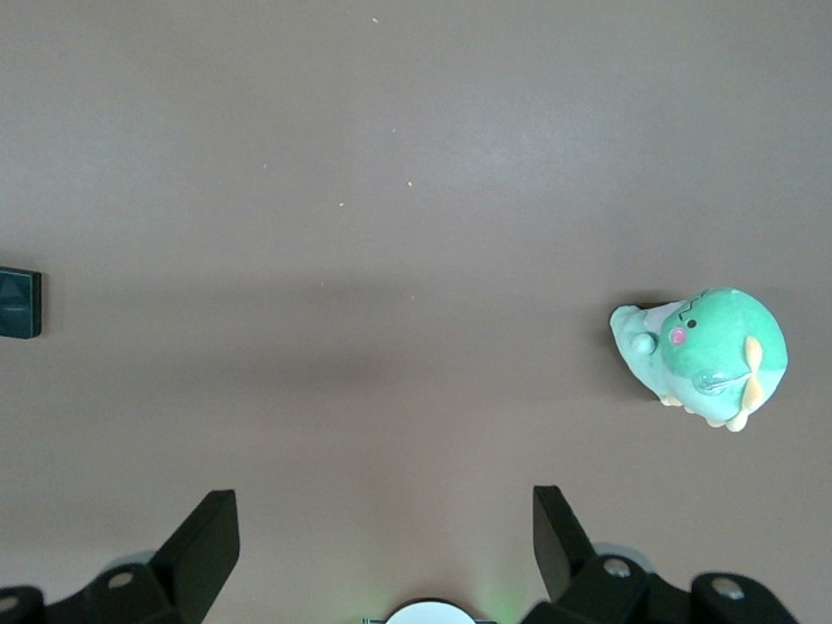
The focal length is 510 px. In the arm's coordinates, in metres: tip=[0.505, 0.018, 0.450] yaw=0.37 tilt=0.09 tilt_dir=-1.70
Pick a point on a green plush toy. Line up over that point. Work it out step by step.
Green plush toy: at (709, 351)
Going straight down, the gripper lands at: (422, 290)
Gap right in the image ≈ 0.261 m
Gap up in the image ≈ -0.033 m
Image right, in the arm's axes = (cos(yaw), sin(yaw)) = (cos(0.37), sin(0.37)) = (0.932, 0.362)
Image up, in the arm's axes = (-sin(yaw), cos(yaw)) = (-0.362, 0.932)
Move = gap right × image right + gap up × image up = 0.261 × (0.932, 0.362) + (-0.033) × (-0.362, 0.932) = (0.255, 0.064) m
Target = tip + move = (0.505, 0.018) + (0.255, 0.064) = (0.760, 0.082) m
Length of the move = √(0.255² + 0.064²) = 0.263 m
Lined up already (within 0.02 m)? 0.263 ≥ 0.02, so no
